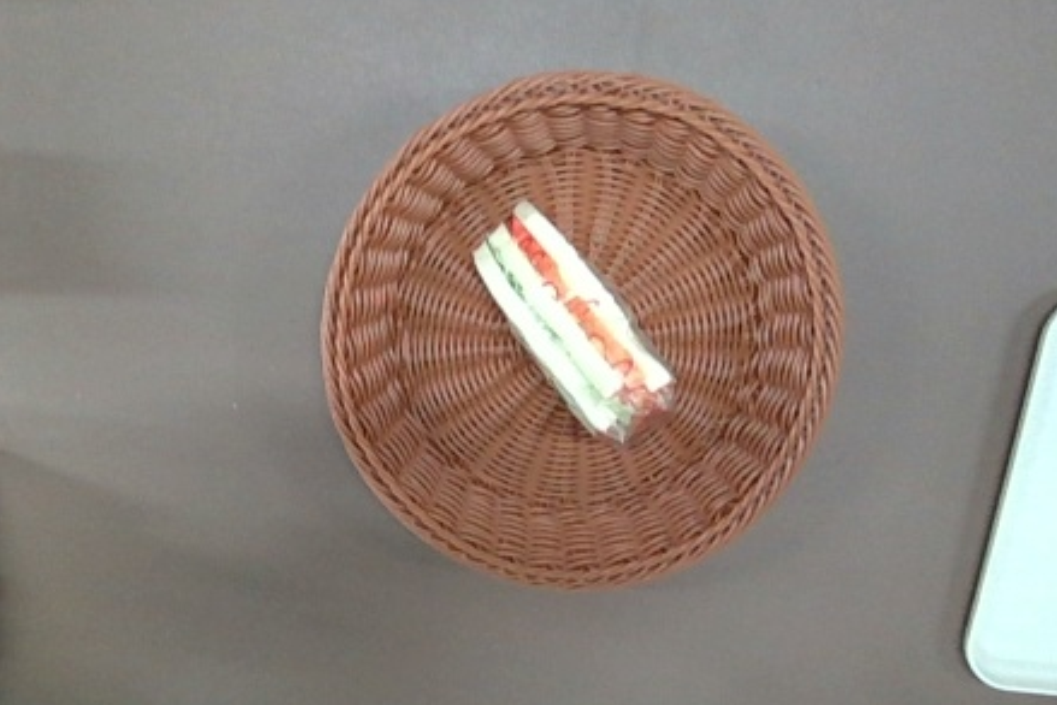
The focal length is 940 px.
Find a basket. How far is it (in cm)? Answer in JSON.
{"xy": [412, 434], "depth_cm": 58.2}
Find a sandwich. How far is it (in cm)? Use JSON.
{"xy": [574, 323], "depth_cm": 48.3}
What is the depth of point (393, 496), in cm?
55.9
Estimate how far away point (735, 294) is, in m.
0.557
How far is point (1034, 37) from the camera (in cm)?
52.3
